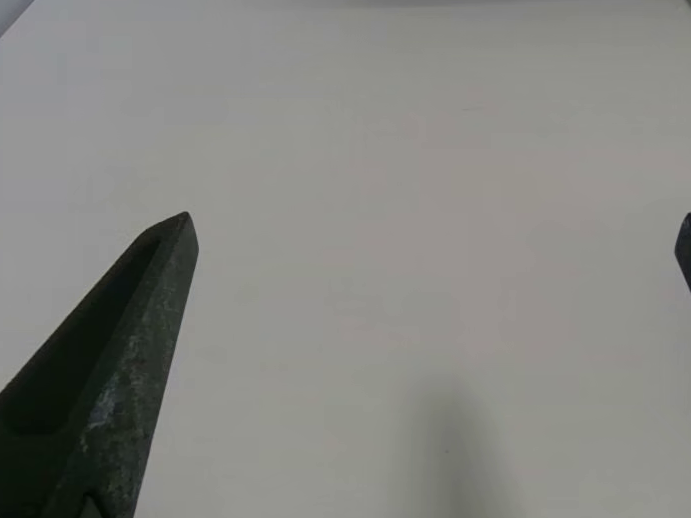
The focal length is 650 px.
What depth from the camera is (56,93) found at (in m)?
0.345

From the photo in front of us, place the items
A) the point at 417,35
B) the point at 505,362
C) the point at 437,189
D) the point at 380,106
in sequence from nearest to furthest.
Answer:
the point at 505,362 → the point at 437,189 → the point at 380,106 → the point at 417,35

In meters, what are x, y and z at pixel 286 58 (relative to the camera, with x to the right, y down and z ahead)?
(-0.032, -0.110, 0.355)

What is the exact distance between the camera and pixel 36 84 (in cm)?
35.3

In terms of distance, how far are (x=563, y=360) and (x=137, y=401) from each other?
155 mm

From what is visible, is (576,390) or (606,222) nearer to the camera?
(576,390)

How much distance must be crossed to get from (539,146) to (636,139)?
4.5cm

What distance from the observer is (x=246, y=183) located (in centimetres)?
28.4

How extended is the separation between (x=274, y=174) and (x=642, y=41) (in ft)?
0.717

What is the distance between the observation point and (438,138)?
29.7cm

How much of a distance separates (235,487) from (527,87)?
9.30 inches

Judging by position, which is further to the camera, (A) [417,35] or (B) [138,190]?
(A) [417,35]

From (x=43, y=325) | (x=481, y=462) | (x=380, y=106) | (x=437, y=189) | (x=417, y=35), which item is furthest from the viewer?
(x=417, y=35)

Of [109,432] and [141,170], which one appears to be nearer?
[109,432]

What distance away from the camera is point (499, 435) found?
0.635 feet

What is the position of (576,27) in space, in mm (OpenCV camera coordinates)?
(132, -132, 358)

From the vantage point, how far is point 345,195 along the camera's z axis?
0.898ft

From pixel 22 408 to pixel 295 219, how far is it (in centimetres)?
19.2

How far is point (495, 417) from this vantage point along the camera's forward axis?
0.198 metres

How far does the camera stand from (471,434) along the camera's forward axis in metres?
0.194

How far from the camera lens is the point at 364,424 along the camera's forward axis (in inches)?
7.89

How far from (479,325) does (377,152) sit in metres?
0.106

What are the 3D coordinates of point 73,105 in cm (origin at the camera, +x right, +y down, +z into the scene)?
(-13.9, -7.9, 33.7)
